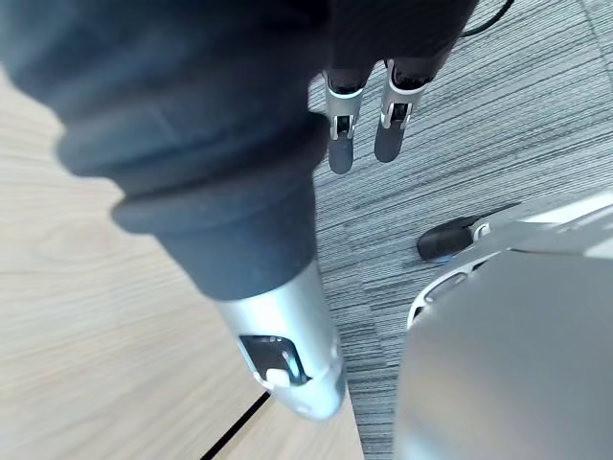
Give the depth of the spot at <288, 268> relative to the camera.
6.2 centimeters

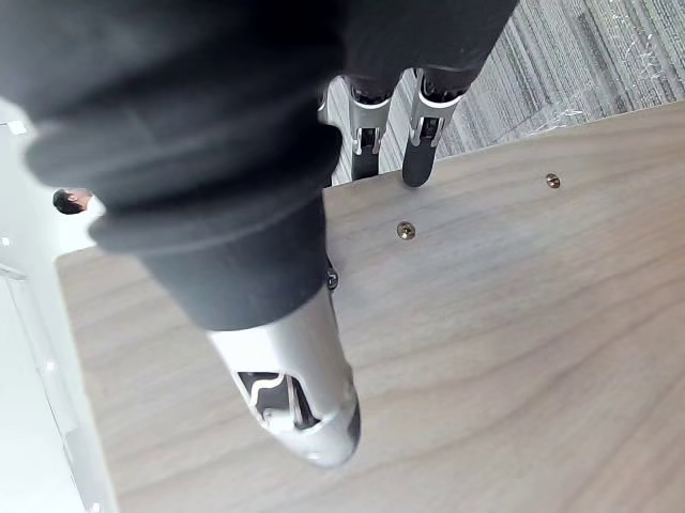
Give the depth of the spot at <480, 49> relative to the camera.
8.9 centimeters

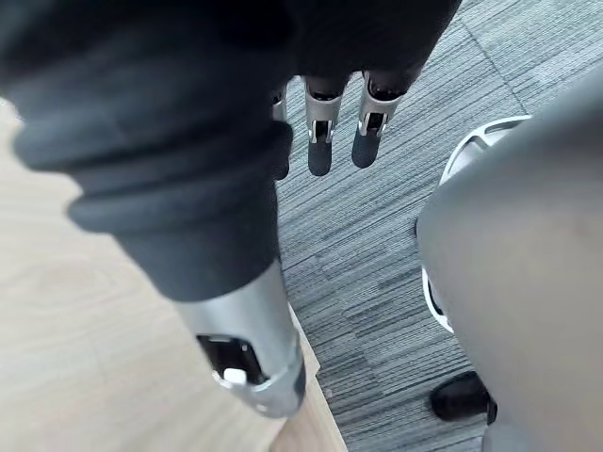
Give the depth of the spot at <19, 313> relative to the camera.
21.2 centimeters

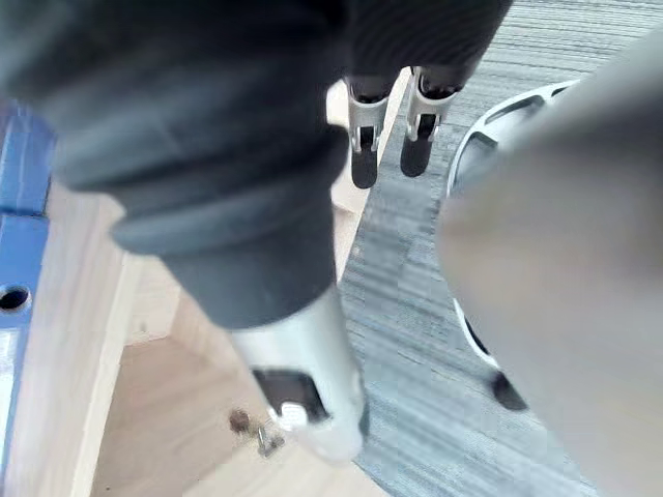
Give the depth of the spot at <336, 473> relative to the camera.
52.1 centimeters

